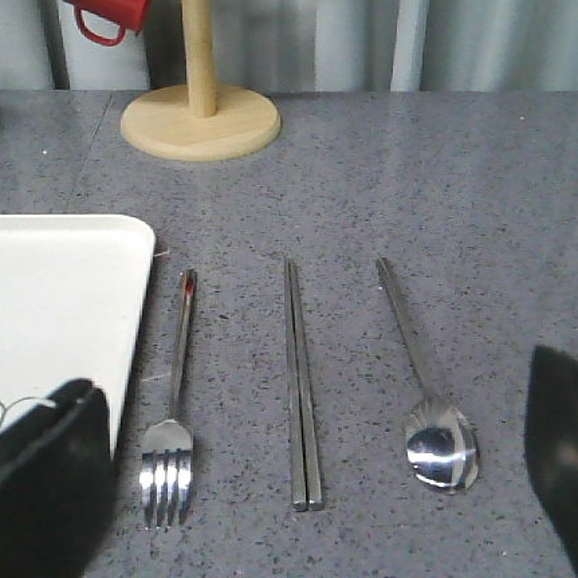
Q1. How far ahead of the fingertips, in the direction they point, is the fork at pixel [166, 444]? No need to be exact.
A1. 18 centimetres

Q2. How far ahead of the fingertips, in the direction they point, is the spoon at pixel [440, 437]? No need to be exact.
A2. 19 centimetres

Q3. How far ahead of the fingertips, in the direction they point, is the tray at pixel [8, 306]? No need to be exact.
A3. 27 centimetres

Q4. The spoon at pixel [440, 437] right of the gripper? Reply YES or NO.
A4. YES

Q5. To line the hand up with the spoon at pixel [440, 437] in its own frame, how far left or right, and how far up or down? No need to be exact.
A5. 6 centimetres to the right; 14 centimetres down

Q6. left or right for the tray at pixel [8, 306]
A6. left

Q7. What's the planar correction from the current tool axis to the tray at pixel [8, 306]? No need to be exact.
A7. 19 centimetres to the left; 11 centimetres down

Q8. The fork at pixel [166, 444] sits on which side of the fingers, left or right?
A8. left

